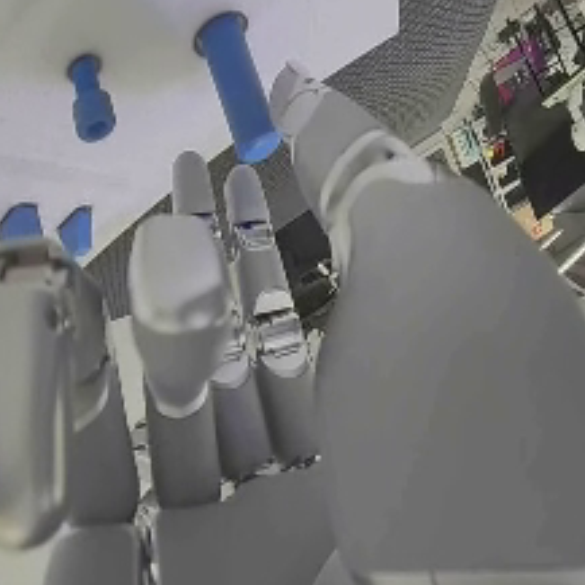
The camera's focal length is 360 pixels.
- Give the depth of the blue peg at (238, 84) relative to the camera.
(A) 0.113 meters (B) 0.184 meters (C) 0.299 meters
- A
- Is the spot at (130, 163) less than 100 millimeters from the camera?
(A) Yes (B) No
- B
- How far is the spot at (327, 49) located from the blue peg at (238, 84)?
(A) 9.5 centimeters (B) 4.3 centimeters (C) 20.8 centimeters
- A
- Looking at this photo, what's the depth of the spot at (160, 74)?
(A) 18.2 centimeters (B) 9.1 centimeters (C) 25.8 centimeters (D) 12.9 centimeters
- D
